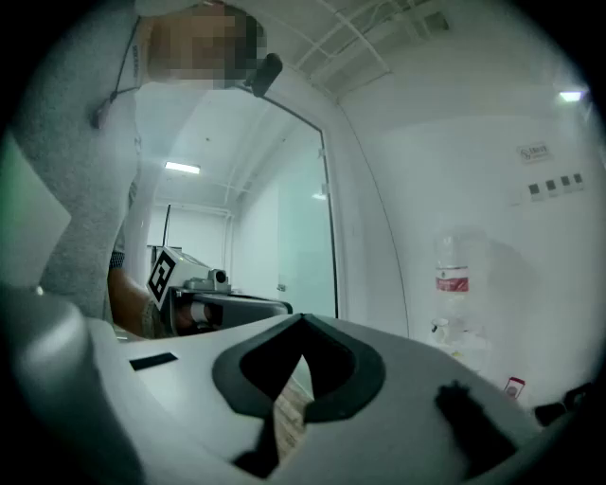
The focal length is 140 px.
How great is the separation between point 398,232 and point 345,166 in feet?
2.206

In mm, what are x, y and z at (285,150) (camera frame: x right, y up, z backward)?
(-320, 1625, -2252)

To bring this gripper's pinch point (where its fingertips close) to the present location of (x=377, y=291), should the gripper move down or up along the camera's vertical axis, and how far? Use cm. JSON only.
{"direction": "down", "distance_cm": 28.2}

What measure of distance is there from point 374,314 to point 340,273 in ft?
1.384

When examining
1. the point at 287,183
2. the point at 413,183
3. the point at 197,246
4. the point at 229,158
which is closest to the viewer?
the point at 413,183

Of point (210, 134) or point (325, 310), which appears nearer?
point (325, 310)

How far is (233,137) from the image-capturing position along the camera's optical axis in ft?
7.717

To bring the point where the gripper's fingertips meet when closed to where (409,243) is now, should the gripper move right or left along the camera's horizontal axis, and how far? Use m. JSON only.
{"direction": "right", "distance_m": 0.646}

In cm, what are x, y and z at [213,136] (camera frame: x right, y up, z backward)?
(-183.1, 214.7, -222.8)

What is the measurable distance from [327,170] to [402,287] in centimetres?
94.2

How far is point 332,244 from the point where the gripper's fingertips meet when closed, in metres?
0.800

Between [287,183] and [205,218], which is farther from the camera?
[205,218]

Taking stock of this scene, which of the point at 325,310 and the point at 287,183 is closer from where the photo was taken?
the point at 325,310

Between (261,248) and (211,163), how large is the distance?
8.047ft

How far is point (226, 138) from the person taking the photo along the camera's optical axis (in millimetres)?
2336

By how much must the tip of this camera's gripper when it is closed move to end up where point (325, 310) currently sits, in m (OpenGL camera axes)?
(0.150, -0.398, -0.785)

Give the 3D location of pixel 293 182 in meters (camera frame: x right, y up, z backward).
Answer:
(-0.112, 0.636, -1.443)

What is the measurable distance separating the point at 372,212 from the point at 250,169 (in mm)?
3048

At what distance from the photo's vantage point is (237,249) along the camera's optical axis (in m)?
3.818

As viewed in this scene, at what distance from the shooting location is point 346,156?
1.112m

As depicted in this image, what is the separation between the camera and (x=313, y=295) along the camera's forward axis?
1.011 meters

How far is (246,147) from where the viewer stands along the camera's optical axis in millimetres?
2447

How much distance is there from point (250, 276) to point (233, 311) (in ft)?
9.570

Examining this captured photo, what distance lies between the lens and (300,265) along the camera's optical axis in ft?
3.946

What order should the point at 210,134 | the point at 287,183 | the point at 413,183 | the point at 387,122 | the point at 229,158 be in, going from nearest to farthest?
the point at 413,183
the point at 387,122
the point at 287,183
the point at 210,134
the point at 229,158

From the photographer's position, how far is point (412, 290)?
0.705 metres

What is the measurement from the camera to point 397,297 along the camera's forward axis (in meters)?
0.774
